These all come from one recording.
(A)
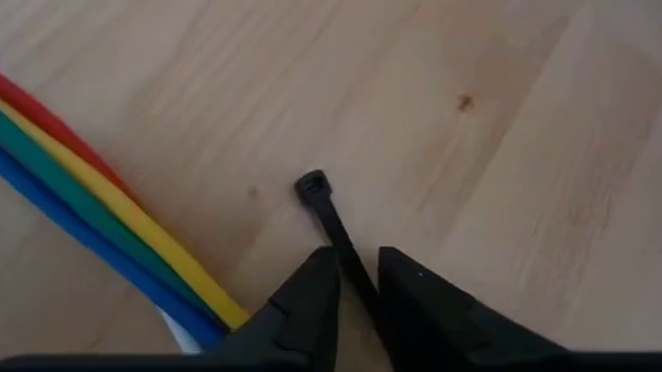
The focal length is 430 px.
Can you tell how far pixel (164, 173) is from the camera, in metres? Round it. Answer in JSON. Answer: {"result_m": 0.10}
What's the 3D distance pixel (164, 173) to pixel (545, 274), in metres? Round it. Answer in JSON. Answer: {"result_m": 0.10}
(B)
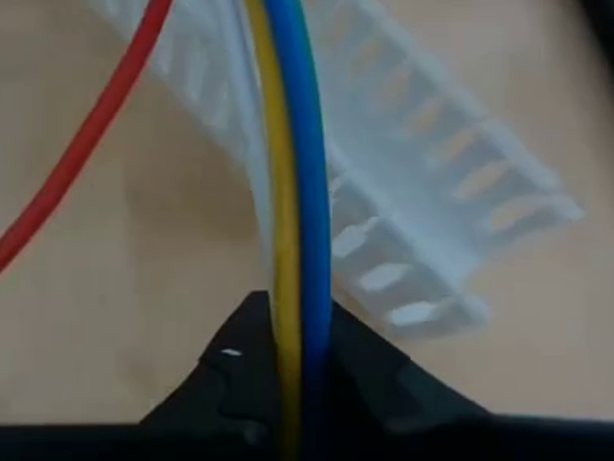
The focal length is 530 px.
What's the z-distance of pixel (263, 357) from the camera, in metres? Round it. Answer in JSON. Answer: {"result_m": 0.07}
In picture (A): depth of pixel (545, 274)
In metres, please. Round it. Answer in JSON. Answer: {"result_m": 0.12}
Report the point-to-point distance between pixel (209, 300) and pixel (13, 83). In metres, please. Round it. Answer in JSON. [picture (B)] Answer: {"result_m": 0.10}
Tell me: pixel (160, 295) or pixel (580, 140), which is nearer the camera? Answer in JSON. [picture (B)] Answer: {"result": "pixel (160, 295)"}
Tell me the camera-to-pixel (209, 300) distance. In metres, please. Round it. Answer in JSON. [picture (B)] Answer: {"result_m": 0.17}
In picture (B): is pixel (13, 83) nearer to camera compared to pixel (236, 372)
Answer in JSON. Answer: {"result": false}
